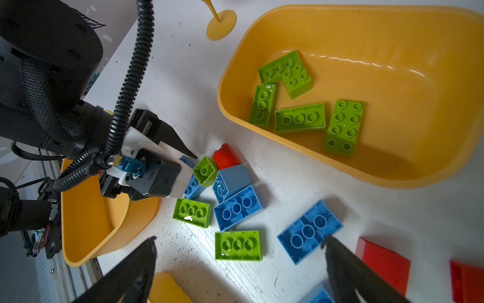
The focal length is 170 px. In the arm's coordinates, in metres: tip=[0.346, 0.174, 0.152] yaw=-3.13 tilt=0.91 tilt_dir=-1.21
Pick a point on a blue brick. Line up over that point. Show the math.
Blue brick: pixel (303, 237)
Going straight down, the gripper lands at: (280, 231)
Offset right in the image ≈ 0.024 m
Offset up in the image ≈ -0.005 m
Image right, in the arm's axes = (cos(yaw), sin(yaw)) = (cos(-3.13), sin(-3.13)) = (-1.000, -0.012)
Image up, in the arm's axes = (-sin(yaw), cos(yaw)) = (0.012, -1.000)
Move = offset right * image right + offset up * image up = 0.024 * (-1.000, -0.012) + (-0.005) * (0.012, -1.000) = (-0.024, 0.005) m
Goal = tip + move = (0.346, 0.174) + (-0.024, 0.005) = (0.322, 0.179) m
Length of the move = sqrt((-0.024)^2 + 0.005^2) = 0.025 m
Lined up before the move (within 0.02 m)? 0.025 >= 0.02, so no
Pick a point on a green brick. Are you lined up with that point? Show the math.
Green brick: pixel (237, 245)
Going straight down, the gripper lands at: (280, 231)
Offset right in the image ≈ -0.061 m
Offset up in the image ≈ -0.017 m
Image right, in the arm's axes = (cos(yaw), sin(yaw)) = (cos(-3.13), sin(-3.13)) = (-1.000, -0.012)
Image up, in the arm's axes = (-sin(yaw), cos(yaw)) = (0.012, -1.000)
Move = offset right * image right + offset up * image up = -0.061 * (-1.000, -0.012) + (-0.017) * (0.012, -1.000) = (0.061, 0.018) m
Goal = tip + move = (0.346, 0.174) + (0.061, 0.018) = (0.407, 0.192) m
Length of the move = sqrt(0.061^2 + 0.018^2) = 0.064 m
Lined up (within 0.02 m)? 0.064 >= 0.02, so no
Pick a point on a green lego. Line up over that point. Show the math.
Green lego: pixel (345, 122)
Going straight down, the gripper lands at: (280, 231)
Offset right in the image ≈ 0.087 m
Offset up in the image ≈ 0.114 m
Image right, in the arm's axes = (cos(yaw), sin(yaw)) = (cos(-3.13), sin(-3.13)) = (-1.000, -0.012)
Image up, in the arm's axes = (-sin(yaw), cos(yaw)) = (0.012, -1.000)
Move = offset right * image right + offset up * image up = 0.087 * (-1.000, -0.012) + 0.114 * (0.012, -1.000) = (-0.086, -0.115) m
Goal = tip + move = (0.346, 0.174) + (-0.086, -0.115) = (0.260, 0.059) m
Length of the move = sqrt((-0.086)^2 + (-0.115)^2) = 0.144 m
Lined up before the move (within 0.02 m)? 0.144 >= 0.02, so no
